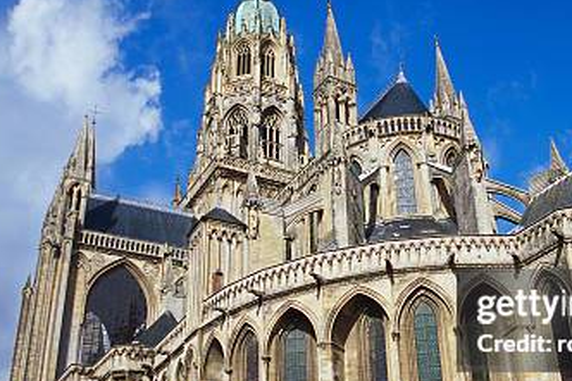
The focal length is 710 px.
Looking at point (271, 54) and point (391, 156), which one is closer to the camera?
point (391, 156)

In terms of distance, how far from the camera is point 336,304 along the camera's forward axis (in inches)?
912

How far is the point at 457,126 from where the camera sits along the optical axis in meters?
34.1

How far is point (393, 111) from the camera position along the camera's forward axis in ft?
112

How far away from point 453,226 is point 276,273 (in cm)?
901

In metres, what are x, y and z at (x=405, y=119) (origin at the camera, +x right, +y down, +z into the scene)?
(5.59, -3.30, 32.91)

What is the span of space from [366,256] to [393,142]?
1072 centimetres

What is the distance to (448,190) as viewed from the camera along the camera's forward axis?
105 feet

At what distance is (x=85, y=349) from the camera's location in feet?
145

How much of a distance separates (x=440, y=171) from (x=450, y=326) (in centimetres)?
1135

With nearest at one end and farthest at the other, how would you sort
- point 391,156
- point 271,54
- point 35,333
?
point 391,156, point 35,333, point 271,54

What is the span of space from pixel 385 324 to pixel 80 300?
27608mm

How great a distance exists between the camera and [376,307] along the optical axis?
23135 millimetres

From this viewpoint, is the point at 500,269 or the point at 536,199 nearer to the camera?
the point at 500,269

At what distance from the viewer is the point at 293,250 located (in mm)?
33037

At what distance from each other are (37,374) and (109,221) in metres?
12.0

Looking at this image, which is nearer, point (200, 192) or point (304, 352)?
point (304, 352)

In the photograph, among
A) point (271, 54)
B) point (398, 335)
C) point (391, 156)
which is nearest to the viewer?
point (398, 335)

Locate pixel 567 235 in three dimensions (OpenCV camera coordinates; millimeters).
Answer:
(8380, 1331, 20466)

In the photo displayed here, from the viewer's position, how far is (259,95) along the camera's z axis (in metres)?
52.0

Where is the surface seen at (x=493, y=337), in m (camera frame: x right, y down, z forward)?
(6.61, 4.67, 22.08)

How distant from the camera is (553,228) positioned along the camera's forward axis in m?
20.6

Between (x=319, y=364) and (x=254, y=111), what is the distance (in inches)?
1185
